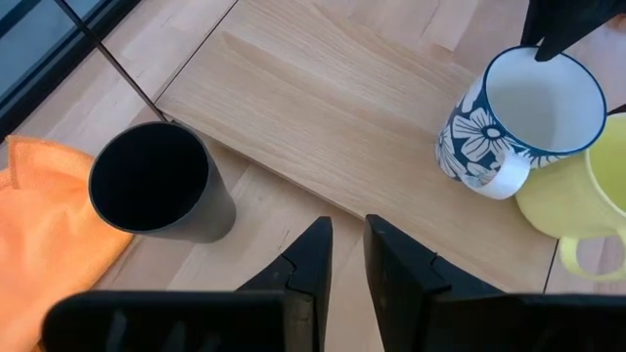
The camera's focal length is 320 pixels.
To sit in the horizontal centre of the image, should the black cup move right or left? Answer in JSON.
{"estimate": "right"}

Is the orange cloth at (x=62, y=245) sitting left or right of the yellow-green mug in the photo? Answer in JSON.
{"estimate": "left"}

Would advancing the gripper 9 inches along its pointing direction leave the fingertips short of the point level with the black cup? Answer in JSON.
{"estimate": false}

